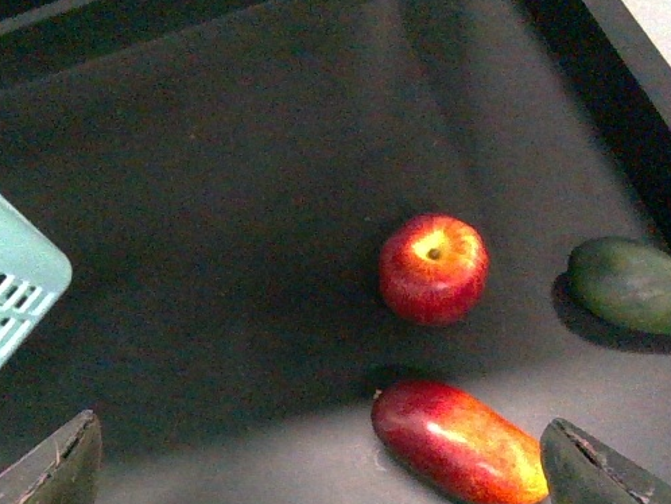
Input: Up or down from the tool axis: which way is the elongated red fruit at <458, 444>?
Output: down
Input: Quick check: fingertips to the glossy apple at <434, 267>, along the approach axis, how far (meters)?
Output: 0.270m
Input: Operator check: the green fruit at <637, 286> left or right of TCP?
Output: right
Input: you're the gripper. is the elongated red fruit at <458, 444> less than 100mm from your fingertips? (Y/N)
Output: N
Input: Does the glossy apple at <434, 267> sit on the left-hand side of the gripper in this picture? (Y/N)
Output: N
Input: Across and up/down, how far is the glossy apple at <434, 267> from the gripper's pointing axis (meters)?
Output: right by 0.103m / down by 0.092m
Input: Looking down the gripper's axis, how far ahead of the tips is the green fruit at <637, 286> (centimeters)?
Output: 24.5cm
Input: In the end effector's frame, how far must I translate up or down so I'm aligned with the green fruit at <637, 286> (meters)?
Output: down by 0.094m
